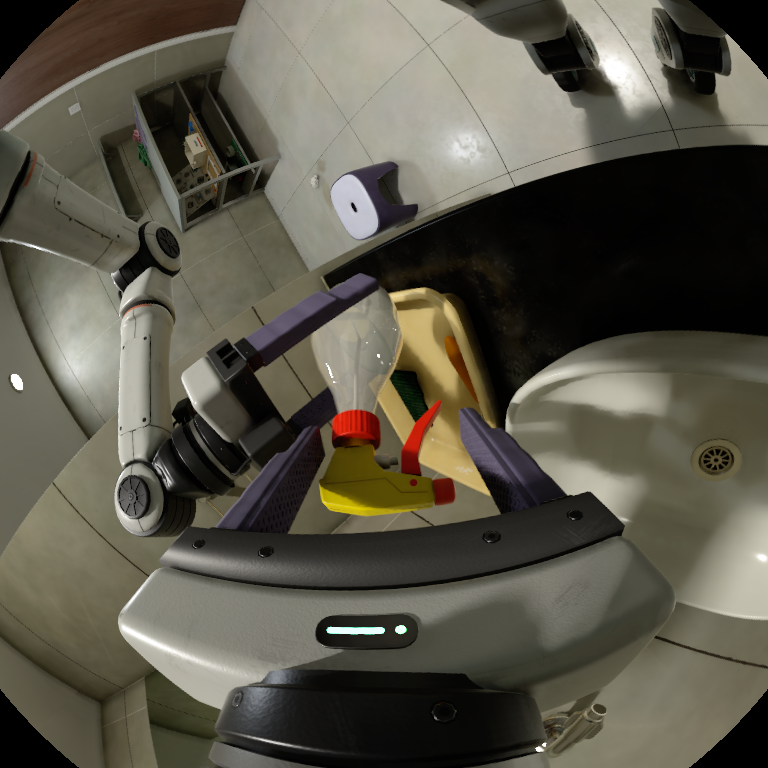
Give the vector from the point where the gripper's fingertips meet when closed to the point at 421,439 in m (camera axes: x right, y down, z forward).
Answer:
(0.021, 0.003, -0.009)

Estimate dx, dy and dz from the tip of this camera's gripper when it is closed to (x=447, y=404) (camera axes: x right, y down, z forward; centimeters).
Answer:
(11.9, 0.5, 35.9)

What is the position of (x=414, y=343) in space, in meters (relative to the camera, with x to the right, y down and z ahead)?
(0.054, -0.072, 0.518)

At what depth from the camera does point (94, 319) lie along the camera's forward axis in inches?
56.66

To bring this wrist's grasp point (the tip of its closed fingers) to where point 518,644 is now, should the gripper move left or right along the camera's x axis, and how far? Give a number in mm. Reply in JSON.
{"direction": "right", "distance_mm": 18}

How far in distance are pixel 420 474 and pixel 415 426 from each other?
0.036m

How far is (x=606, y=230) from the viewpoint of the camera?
18.2 cm

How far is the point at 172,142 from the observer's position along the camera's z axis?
4.854ft

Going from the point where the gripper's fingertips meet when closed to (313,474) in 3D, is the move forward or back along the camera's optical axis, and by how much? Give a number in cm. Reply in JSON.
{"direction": "back", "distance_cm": 2.9}

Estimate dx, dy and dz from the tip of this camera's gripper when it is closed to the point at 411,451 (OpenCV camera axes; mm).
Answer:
(14, 10, -14)

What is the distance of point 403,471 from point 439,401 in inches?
2.38

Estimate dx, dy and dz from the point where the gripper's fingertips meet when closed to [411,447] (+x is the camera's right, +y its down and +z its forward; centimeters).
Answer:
(1.4, 0.7, -1.2)

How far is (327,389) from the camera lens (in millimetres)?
301

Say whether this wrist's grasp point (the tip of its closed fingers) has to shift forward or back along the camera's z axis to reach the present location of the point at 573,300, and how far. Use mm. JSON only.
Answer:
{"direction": "forward", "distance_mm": 47}

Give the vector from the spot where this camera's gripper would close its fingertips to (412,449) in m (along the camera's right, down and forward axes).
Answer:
(0.014, 0.009, -0.013)

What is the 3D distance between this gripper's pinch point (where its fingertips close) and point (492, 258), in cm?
23.1

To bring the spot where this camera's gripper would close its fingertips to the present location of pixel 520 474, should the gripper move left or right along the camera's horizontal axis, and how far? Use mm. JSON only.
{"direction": "right", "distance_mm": 50}

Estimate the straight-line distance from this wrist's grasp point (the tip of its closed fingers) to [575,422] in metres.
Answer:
0.238

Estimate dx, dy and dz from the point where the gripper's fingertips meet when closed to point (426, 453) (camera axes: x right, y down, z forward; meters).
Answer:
(0.098, 0.133, 0.490)
